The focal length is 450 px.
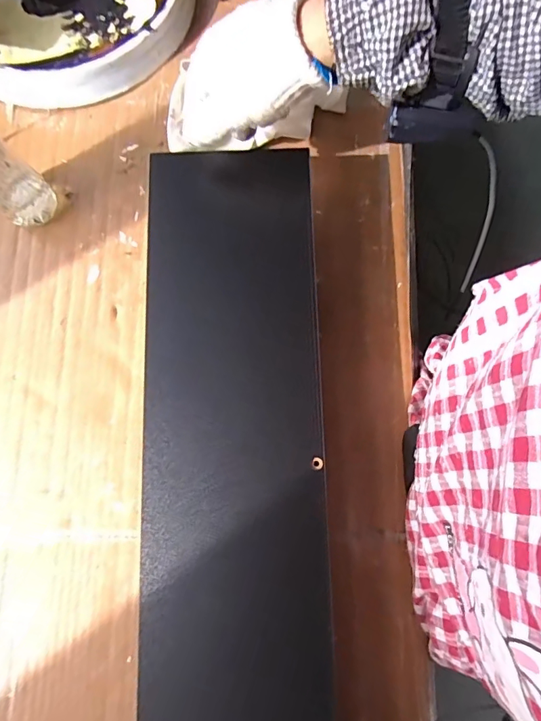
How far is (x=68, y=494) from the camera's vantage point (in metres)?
0.448

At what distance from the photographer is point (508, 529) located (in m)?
0.183

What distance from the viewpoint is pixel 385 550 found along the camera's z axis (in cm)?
42.4

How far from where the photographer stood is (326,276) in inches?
18.43

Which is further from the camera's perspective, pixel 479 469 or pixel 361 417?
pixel 361 417

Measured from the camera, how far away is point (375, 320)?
461mm

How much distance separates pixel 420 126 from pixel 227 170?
17.5cm

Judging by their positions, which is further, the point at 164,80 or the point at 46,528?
the point at 164,80

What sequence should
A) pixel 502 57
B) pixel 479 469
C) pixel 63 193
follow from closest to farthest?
pixel 479 469 → pixel 502 57 → pixel 63 193

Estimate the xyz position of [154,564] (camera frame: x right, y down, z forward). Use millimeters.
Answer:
(-87, 154, 343)

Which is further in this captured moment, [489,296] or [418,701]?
[418,701]

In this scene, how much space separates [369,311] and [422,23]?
24.4 centimetres

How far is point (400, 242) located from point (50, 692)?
548 millimetres

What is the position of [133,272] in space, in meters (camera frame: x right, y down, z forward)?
(-0.144, -0.093, 0.485)

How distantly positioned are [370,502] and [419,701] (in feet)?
0.579

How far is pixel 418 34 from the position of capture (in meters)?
0.288

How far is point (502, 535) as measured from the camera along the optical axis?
0.612 feet

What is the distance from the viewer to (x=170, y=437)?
365 mm

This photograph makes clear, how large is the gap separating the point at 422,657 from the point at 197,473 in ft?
0.899

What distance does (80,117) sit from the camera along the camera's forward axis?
1.724 ft

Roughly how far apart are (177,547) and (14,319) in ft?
0.992

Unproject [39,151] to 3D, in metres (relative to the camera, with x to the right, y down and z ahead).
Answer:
(-0.257, -0.233, 0.518)

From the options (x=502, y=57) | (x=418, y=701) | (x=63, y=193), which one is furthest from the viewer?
(x=63, y=193)
